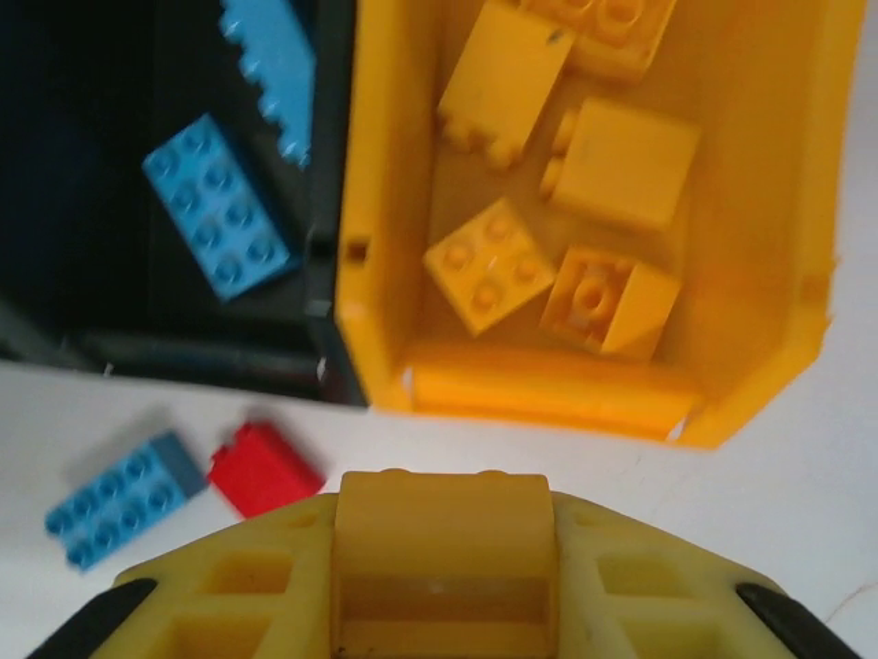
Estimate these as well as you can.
Suppose the small blue brick @ (x=266, y=28) is dragged straight away from the yellow lego @ (x=489, y=268). Which way does it move in the camera's view, right or left?
left
If a spotlight sweeping sideways lit the yellow brick @ (x=508, y=69) first and then the small blue brick @ (x=266, y=28), which way was it moving, right or left?
left
